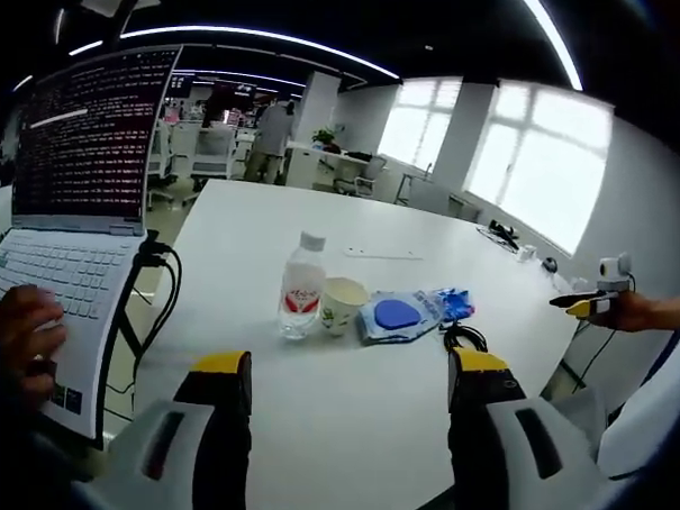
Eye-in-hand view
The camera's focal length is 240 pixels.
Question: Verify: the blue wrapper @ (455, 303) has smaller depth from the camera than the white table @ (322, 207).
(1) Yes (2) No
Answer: (1) Yes

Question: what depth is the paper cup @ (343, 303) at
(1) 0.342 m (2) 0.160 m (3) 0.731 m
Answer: (1) 0.342 m

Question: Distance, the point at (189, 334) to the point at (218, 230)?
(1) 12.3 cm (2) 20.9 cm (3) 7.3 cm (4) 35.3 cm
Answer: (4) 35.3 cm

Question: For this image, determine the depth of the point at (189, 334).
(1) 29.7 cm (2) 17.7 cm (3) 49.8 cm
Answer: (1) 29.7 cm

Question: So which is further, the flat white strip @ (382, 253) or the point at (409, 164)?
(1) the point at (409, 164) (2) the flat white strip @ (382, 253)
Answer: (1) the point at (409, 164)

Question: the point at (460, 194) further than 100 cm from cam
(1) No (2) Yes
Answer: (2) Yes

